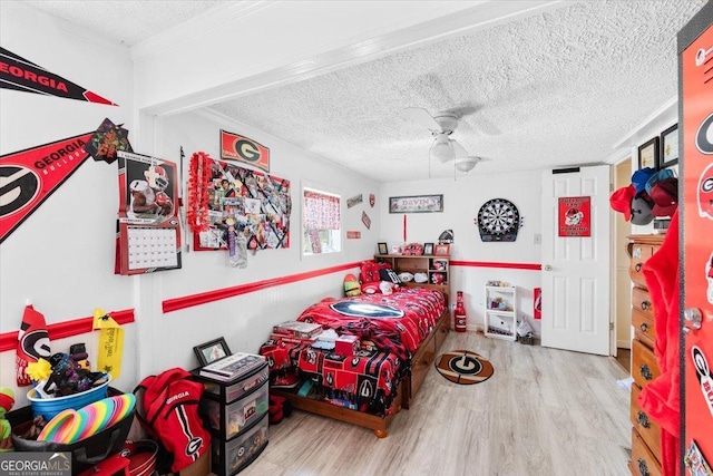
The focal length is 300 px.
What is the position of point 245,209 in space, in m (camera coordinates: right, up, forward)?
(-0.91, 0.24, 2.45)

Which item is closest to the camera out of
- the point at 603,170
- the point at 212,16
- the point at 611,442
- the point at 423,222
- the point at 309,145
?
the point at 212,16

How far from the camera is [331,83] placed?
5.86 feet

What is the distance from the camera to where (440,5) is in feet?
3.12

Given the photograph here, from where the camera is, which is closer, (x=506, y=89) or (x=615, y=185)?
(x=506, y=89)

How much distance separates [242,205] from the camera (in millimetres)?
2418

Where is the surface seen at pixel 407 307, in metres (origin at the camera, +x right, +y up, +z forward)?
(0.56, -0.77, 3.32)

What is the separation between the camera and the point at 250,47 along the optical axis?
130 cm

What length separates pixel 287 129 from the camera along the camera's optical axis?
8.50 ft

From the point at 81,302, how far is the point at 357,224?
328cm

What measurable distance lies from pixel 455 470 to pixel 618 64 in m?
2.50

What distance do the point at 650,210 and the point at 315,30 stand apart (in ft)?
5.87

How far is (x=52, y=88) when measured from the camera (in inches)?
55.5

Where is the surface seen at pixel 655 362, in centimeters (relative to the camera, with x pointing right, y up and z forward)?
(142, -59, 142)

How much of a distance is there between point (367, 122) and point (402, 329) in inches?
71.1

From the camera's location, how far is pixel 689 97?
888 millimetres

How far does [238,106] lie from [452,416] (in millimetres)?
2896

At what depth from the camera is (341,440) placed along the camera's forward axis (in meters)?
2.14

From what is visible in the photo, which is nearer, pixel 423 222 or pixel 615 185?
pixel 615 185

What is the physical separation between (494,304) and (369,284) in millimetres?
1864

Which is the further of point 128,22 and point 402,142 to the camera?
point 402,142

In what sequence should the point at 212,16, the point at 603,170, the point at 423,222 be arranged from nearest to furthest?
the point at 212,16
the point at 603,170
the point at 423,222

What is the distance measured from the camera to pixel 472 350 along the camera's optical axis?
3787 mm
